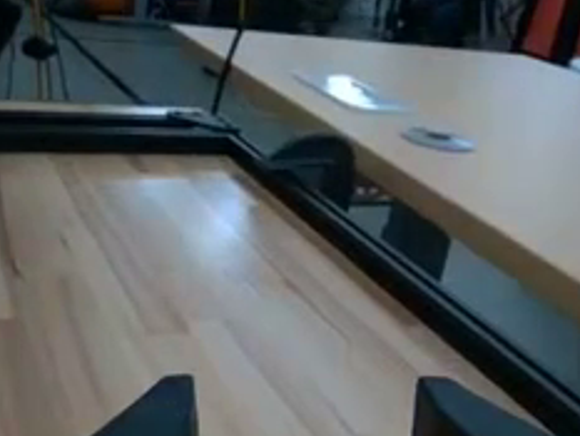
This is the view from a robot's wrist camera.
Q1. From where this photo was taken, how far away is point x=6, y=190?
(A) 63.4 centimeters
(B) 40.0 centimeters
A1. A

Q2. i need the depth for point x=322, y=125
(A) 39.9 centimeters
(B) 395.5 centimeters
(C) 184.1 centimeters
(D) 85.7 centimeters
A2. D

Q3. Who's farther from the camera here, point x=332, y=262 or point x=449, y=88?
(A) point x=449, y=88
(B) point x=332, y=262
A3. A

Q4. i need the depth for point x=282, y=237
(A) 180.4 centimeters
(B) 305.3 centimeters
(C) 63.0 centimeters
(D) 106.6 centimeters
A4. C

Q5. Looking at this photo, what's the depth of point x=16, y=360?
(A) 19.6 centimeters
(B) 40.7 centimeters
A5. B

